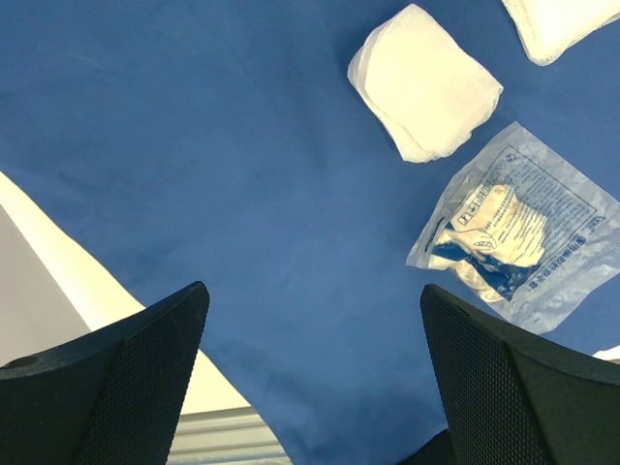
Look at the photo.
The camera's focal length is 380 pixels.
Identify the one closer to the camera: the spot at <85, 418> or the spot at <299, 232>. The spot at <85, 418>
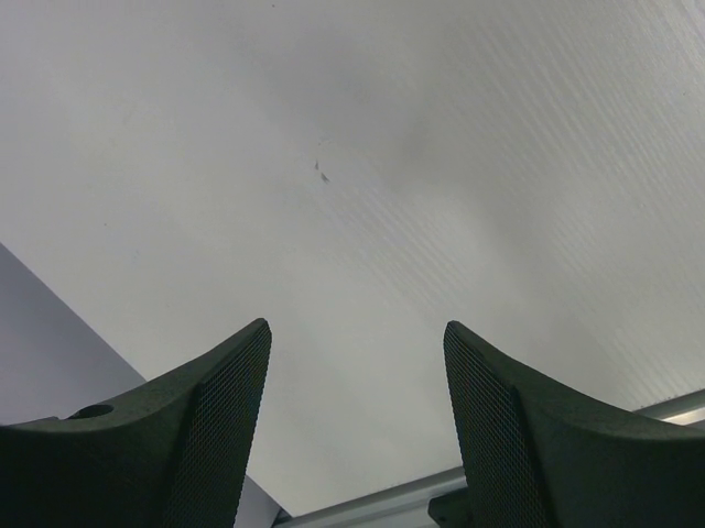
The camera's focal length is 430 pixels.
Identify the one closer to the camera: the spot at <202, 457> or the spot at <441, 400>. The spot at <202, 457>
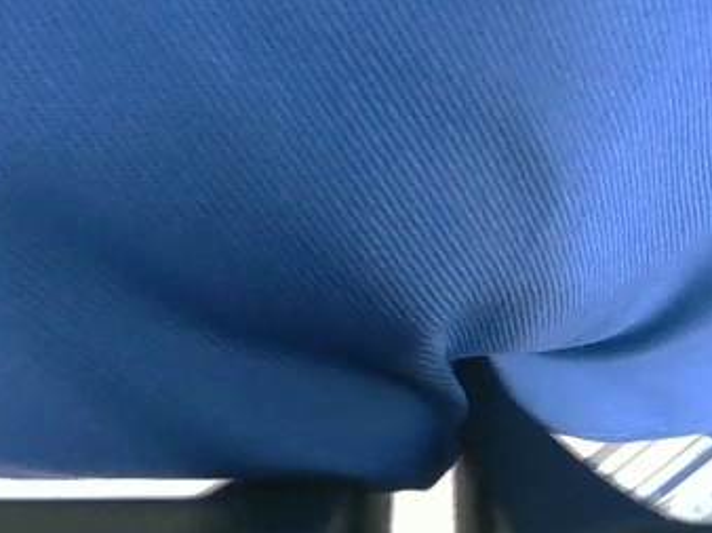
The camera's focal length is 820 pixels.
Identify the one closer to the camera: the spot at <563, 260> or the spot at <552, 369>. The spot at <563, 260>
